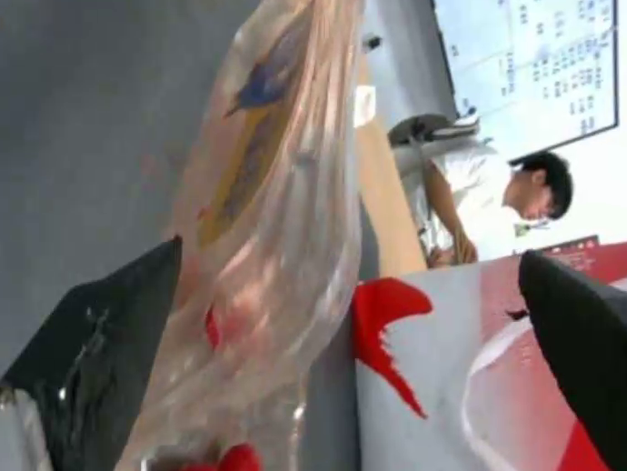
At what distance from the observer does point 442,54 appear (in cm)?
302.6

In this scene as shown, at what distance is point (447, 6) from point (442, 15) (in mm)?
48

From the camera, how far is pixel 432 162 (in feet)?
6.859

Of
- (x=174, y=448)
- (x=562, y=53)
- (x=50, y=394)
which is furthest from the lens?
(x=562, y=53)

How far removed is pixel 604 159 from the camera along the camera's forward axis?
9.554 feet

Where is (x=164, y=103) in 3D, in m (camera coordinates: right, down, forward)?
(-0.079, -0.052, 0.237)

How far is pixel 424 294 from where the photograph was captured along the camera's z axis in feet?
1.347

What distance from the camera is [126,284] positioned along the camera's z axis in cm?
9.8

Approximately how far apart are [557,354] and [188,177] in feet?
0.633

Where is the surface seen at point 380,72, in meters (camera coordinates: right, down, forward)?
(0.478, -0.874, 3.206)

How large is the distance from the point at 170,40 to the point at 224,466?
0.569 ft

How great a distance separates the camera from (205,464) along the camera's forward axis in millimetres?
192

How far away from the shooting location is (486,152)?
211.5 cm

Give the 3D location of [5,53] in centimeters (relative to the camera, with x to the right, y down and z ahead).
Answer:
(-11.0, -4.9, 15.9)

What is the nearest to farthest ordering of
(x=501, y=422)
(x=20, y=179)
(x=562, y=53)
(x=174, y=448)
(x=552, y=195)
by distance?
(x=20, y=179) < (x=174, y=448) < (x=501, y=422) < (x=552, y=195) < (x=562, y=53)

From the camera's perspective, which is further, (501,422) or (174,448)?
(501,422)

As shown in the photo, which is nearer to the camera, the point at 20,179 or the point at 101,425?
the point at 101,425

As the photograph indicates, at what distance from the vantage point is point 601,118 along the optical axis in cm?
292.5

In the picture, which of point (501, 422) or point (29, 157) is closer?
point (29, 157)

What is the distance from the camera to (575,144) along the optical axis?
9.620 ft

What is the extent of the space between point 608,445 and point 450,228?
1.942m

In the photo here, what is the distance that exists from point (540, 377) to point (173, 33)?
29.2 centimetres

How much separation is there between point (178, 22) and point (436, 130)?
2.125m
